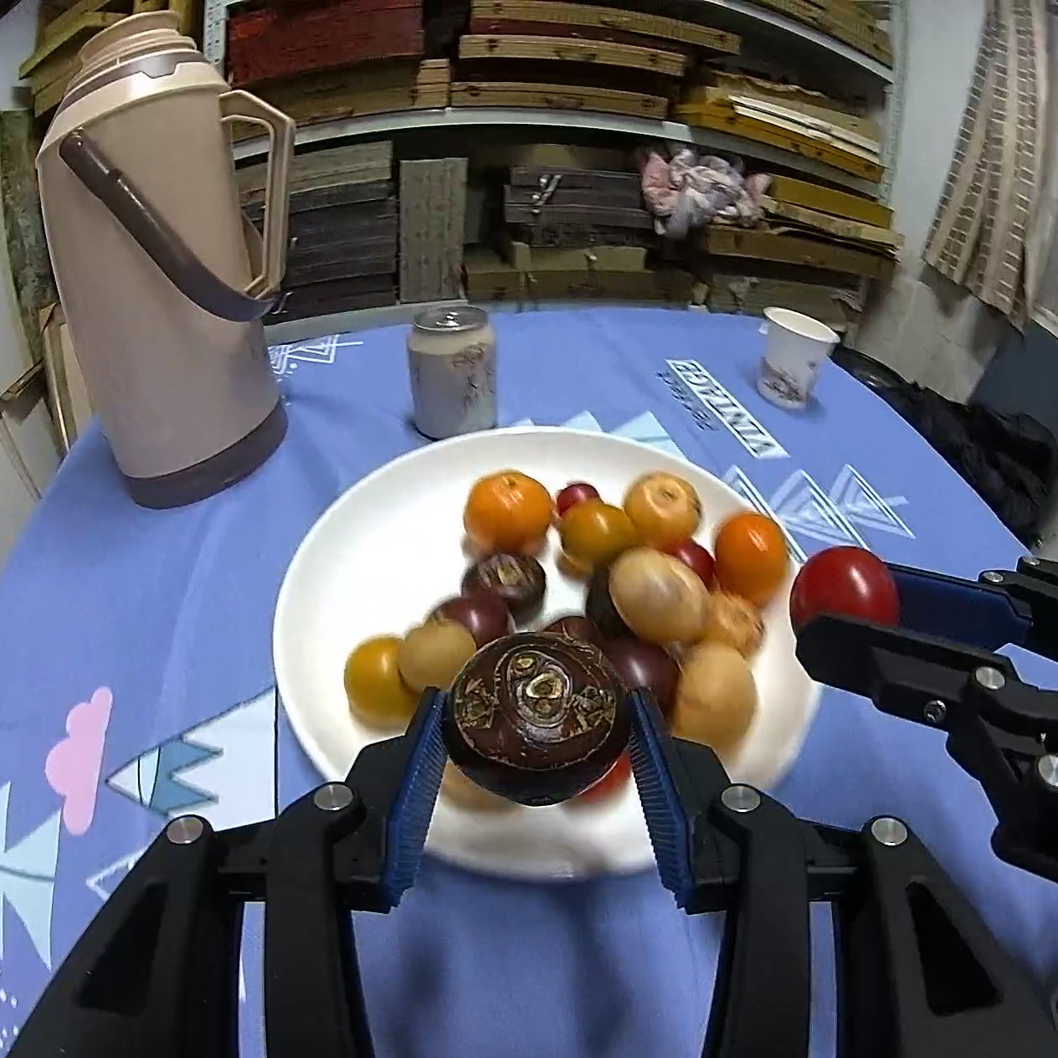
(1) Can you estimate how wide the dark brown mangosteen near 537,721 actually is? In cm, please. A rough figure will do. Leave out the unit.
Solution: 4
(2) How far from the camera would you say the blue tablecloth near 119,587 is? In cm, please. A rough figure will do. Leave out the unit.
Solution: 26
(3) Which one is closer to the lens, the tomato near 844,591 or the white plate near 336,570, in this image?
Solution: tomato
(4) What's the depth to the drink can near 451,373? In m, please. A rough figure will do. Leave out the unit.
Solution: 0.33
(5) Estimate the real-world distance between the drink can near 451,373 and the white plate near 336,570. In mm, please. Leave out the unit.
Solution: 160
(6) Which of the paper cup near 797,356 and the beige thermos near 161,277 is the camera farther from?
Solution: paper cup
